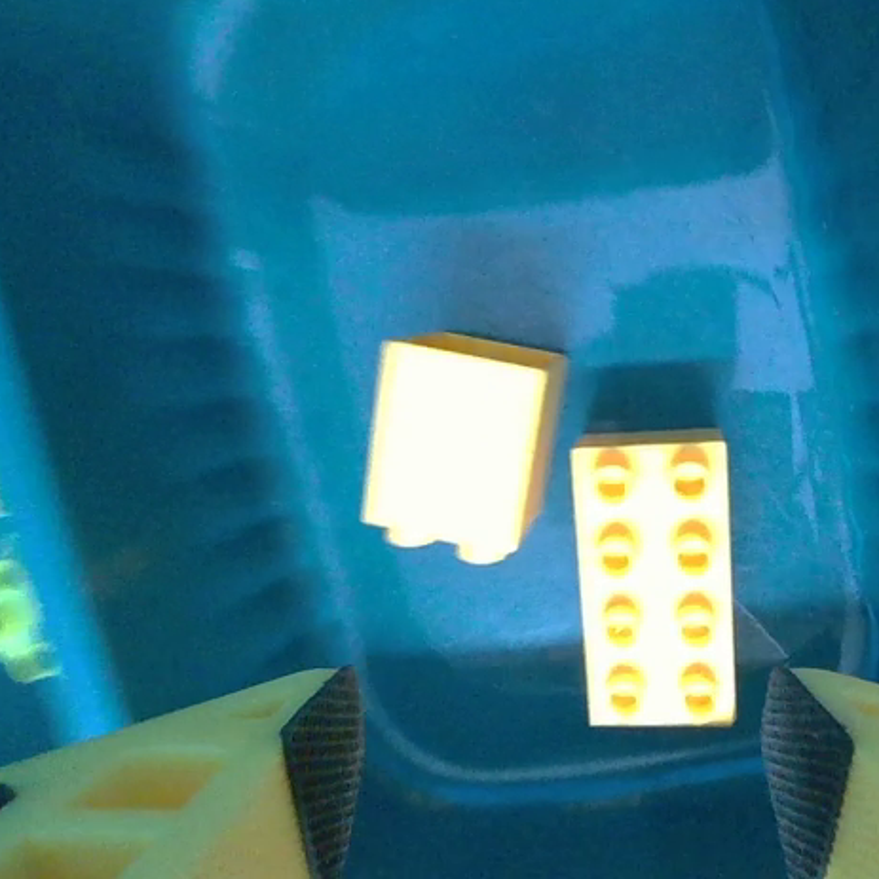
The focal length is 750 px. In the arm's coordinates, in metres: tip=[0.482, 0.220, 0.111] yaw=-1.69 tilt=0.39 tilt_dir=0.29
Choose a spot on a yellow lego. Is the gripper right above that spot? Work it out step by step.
Yellow lego: pixel (652, 490)
Going straight down, the gripper lands at: (612, 559)
Offset right in the image: about 0.008 m
Offset up in the image: about 0.015 m
Image right, in the arm's axes = (cos(yaw), sin(yaw)) = (cos(-1.69), sin(-1.69)) = (-0.119, -0.993)
Image up, in the arm's axes = (-sin(yaw), cos(yaw)) = (0.993, -0.119)
Move = offset right * image right + offset up * image up = 0.008 * (-0.119, -0.993) + 0.015 * (0.993, -0.119) = (0.014, -0.010) m
Goal = tip + move = (0.482, 0.220) + (0.014, -0.010) = (0.496, 0.210) m
Length of the move = sqrt(0.014^2 + (-0.010)^2) = 0.017 m
Lined up (within 0.02 m)? 0.017 < 0.02, so yes
